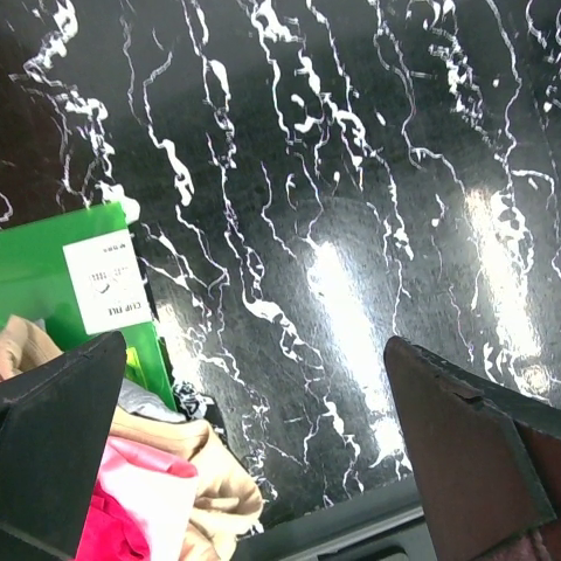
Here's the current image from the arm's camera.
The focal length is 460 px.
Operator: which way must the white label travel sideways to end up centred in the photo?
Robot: Right.
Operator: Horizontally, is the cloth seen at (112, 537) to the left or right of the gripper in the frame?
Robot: Left.
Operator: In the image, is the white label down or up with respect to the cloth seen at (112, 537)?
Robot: Up.
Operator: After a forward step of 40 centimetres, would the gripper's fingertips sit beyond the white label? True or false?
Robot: True.
